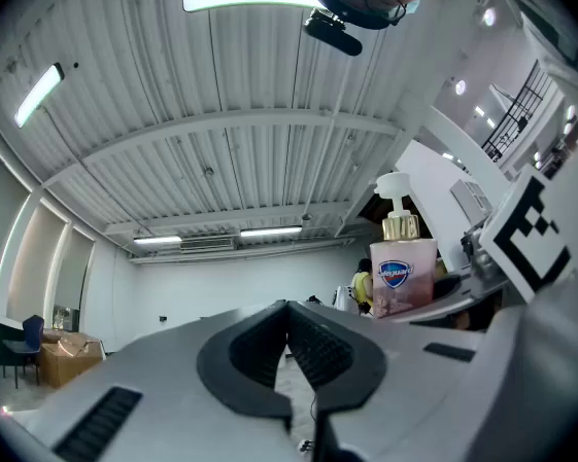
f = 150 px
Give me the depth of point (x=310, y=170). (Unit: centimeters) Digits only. 225.9
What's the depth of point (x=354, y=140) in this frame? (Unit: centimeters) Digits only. 185.9
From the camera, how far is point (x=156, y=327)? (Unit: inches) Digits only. 113.6
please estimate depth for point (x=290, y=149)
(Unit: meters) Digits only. 1.876
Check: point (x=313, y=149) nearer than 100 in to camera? Yes
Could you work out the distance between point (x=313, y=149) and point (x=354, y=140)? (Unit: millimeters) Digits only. 597
